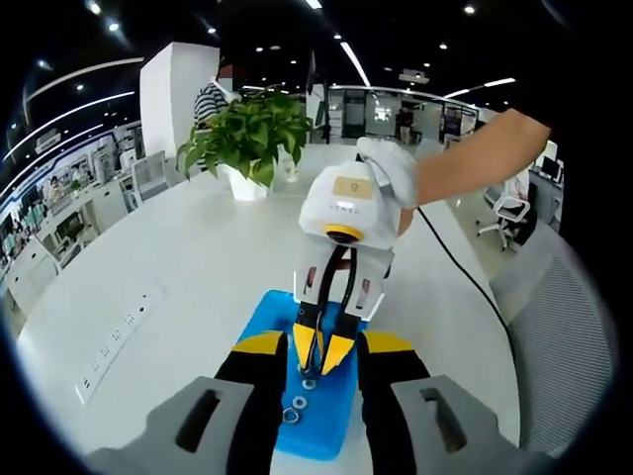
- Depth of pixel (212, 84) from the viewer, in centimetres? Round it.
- about 98 cm
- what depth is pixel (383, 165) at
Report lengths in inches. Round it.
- about 5 in
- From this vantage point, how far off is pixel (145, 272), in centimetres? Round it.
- about 33 cm
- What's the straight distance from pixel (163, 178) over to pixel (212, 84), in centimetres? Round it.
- about 139 cm
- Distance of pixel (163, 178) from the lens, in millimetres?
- about 1814 mm
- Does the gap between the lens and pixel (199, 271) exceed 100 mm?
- yes
